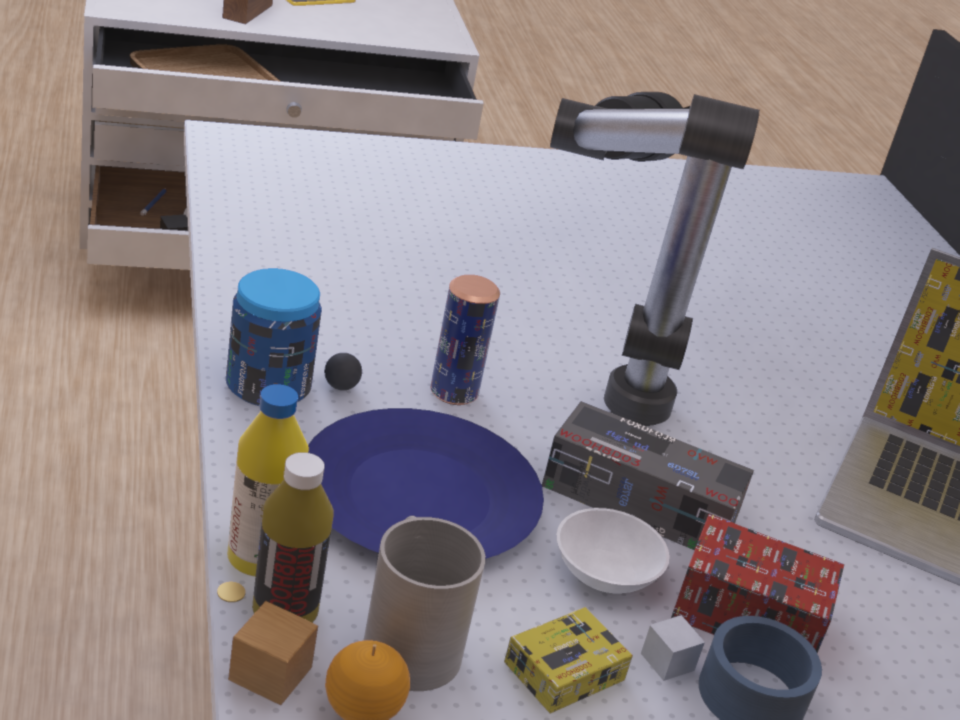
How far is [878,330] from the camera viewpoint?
1767 mm

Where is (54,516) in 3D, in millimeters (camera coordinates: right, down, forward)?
(-647, 238, 2106)

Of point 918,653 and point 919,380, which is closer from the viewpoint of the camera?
point 918,653

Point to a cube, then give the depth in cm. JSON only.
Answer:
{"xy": [272, 653], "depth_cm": 105.4}

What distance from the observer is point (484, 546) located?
4.119ft

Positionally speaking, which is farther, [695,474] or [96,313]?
[96,313]

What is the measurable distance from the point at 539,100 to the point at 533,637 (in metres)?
2.88

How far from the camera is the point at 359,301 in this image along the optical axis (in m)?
1.60

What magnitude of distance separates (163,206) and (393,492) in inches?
62.49

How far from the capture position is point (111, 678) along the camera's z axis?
6.105 feet

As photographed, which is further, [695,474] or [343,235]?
[343,235]

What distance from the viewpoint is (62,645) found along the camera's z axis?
1894 mm

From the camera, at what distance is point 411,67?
2816 millimetres

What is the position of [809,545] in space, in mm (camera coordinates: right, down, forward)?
(325, 183, 1365)

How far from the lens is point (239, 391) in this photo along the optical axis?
139.0 centimetres

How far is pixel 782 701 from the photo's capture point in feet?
3.66

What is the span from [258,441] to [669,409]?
530mm

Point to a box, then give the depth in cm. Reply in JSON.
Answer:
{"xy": [567, 659], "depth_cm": 113.0}

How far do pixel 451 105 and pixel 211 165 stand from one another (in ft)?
2.62
